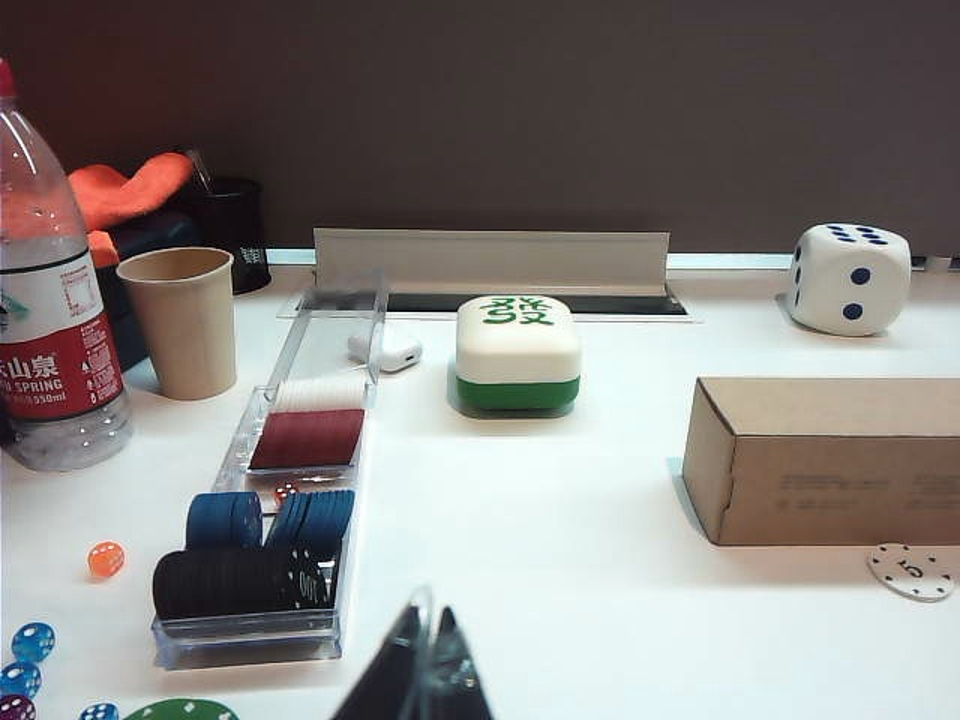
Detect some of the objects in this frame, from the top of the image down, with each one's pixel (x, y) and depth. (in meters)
- black mesh pen holder: [228, 218]; 0.657 m
- large white die: [848, 279]; 0.582 m
- brown paper cup: [182, 297]; 0.450 m
- clear plastic chip tray: [315, 345]; 0.570 m
- plastic water bottle: [65, 401]; 0.391 m
- brown cardboard box: [768, 461]; 0.336 m
- orange die: [284, 491]; 0.378 m
- black poker chip: [231, 519]; 0.314 m
- black poker chip: [318, 522]; 0.314 m
- orange die: [104, 560]; 0.329 m
- white poker chip: [915, 573]; 0.338 m
- black poker chip: [225, 581]; 0.280 m
- blue die: [33, 641]; 0.290 m
- blue die: [24, 678]; 0.274 m

